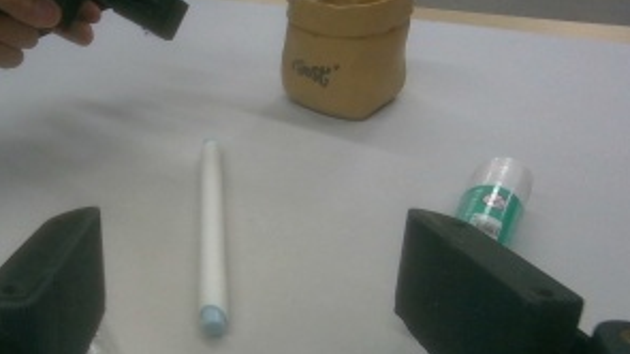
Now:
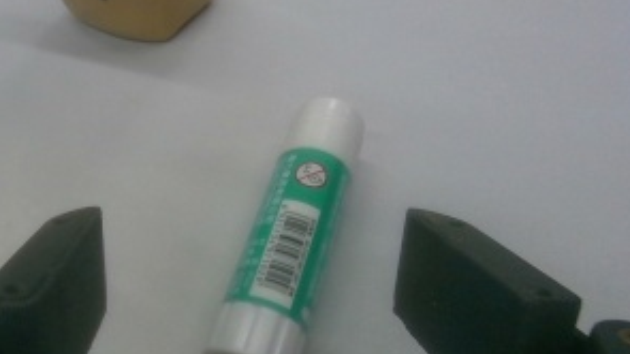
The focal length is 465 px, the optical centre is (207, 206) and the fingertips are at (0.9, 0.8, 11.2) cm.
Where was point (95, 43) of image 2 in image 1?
[306, 117]
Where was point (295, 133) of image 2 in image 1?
[479, 176]
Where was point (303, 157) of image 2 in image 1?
[487, 190]
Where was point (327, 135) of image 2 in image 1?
[506, 178]
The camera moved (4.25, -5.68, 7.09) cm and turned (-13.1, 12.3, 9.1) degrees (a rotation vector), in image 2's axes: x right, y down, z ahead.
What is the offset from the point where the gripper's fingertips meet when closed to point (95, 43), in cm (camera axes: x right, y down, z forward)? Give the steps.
Match in image 1: (306, 117)
Lens distortion: small
Corrected for the turn = (306, 117) rotated by (13.1, -12.3, -9.1) degrees = (183, -5)
Shift in x = 183 - 95 = 88 px
Pixels from centre = 183 - 207 = -24 px
Depth = (focal length * move right - pixels from centre * move ahead) / shift = (465 * 4.25 - (-24) * 7.09) / 88 = (1976.25 - (-170.16)) / 88 = 2146.41 / 88 = 24.4 cm
Right of the camera = (x - centre x) * depth / focal length = (95 - 207) * 24.4 / 465 = -5.9 cm
Down from the camera = (y - centre y) * depth / focal length = (43 - 206) * 24.4 / 465 = -8.6 cm
Offset = (right, down, depth) - fingertips = (-5.9, -8.6, 24.4) - (0.9, 0.8, 11.2) = (-6.8, -9.4, 13.2) cm
Between the fingers? no
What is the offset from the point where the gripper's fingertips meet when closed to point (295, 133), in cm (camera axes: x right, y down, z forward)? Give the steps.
Match in image 1: (479, 176)
Lens distortion: small
Corrected for the turn = (479, 176) rotated by (13.1, -12.3, -9.1) degrees = (352, 40)
Shift in y = 40 - 133 = -93 px
Pixels from centre = 40 - 206 = -166 px
Depth = (focal length * move down - pixels from centre * move ahead) / shift = (465 * (-5.68) - (-166) * 7.09) / (-93) = (-2641.2 - (-1176.94)) / (-93) = -1464.26 / (-93) = 15.7 cm
Right of the camera = (x - centre x) * depth / focal length = (295 - 207) * 15.7 / 465 = 3.0 cm
Down from the camera = (y - centre y) * depth / focal length = (133 - 206) * 15.7 / 465 = -2.5 cm
Offset = (right, down, depth) - fingertips = (3.0, -2.5, 15.7) - (0.9, 0.8, 11.2) = (2.1, -3.3, 4.5) cm
Between the fingers? no
